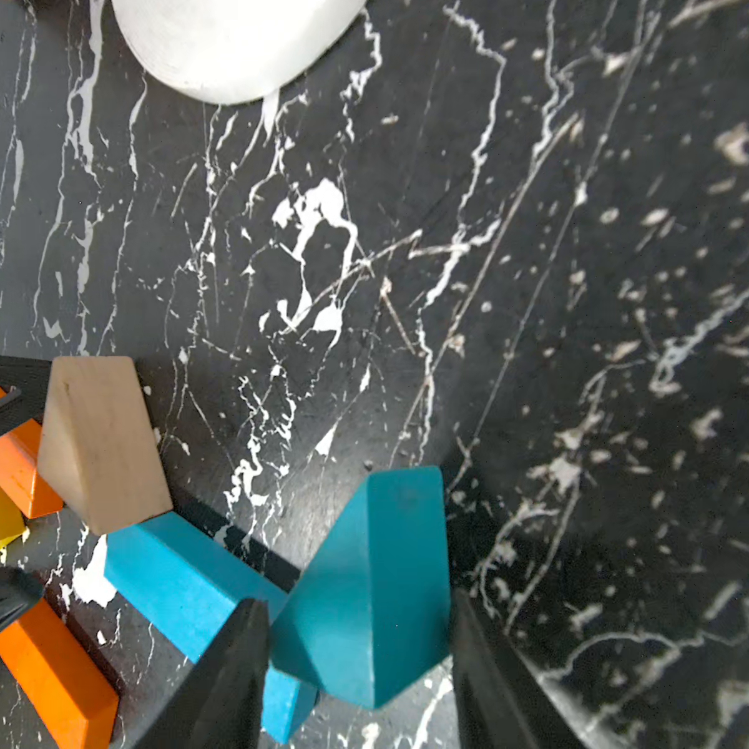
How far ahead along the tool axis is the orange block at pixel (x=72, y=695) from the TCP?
I'd say 3.8cm.

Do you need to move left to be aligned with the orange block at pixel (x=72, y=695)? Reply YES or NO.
YES.

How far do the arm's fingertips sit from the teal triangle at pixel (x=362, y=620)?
That's about 1.9cm.

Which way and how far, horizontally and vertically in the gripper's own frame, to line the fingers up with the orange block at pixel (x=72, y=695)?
Move the gripper 12.2cm to the left and 10.1cm down.

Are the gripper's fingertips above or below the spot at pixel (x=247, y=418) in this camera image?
In the camera image, the gripper's fingertips are below the spot at pixel (x=247, y=418).

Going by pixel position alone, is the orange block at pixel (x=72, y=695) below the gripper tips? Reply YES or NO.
YES.

